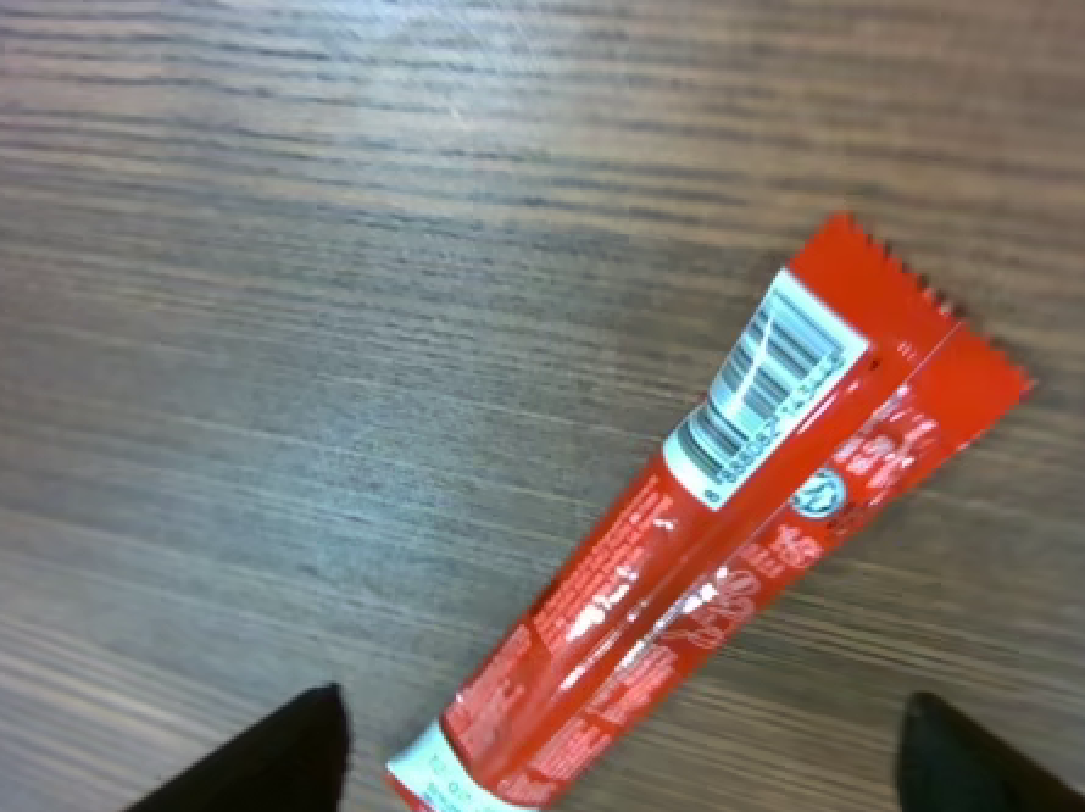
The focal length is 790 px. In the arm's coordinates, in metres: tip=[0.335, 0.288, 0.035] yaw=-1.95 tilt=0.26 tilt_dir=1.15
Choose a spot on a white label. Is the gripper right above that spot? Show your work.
White label: at (793, 354)
Where the gripper would land: (680, 567)
Offset right in the image ≈ 0.013 m
Offset up in the image ≈ 0.037 m
Image right, in the arm's axes = (cos(yaw), sin(yaw)) = (cos(-1.95), sin(-1.95)) = (-0.370, -0.929)
Image up, in the arm's axes = (-sin(yaw), cos(yaw)) = (0.929, -0.370)
Move = offset right * image right + offset up * image up = 0.013 * (-0.370, -0.929) + 0.037 * (0.929, -0.370) = (0.030, -0.026) m
Target = tip + move = (0.335, 0.288) + (0.030, -0.026) = (0.365, 0.262) m
Length of the move = sqrt(0.030^2 + (-0.026)^2) = 0.040 m
Lined up (within 0.02 m)? 0.040 >= 0.02, so no
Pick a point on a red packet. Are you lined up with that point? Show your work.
Red packet: at (859, 388)
Where the gripper would land: (680, 567)
Offset right in the image ≈ 0.023 m
Offset up in the image ≈ 0.032 m
Image right, in the arm's axes = (cos(yaw), sin(yaw)) = (cos(-1.95), sin(-1.95)) = (-0.370, -0.929)
Image up, in the arm's axes = (-sin(yaw), cos(yaw)) = (0.929, -0.370)
Move = offset right * image right + offset up * image up = 0.023 * (-0.370, -0.929) + 0.032 * (0.929, -0.370) = (0.021, -0.033) m
Target = tip + move = (0.335, 0.288) + (0.021, -0.033) = (0.356, 0.255) m
Length of the move = sqrt(0.021^2 + (-0.033)^2) = 0.039 m
Lined up (within 0.02 m)? 0.039 >= 0.02, so no
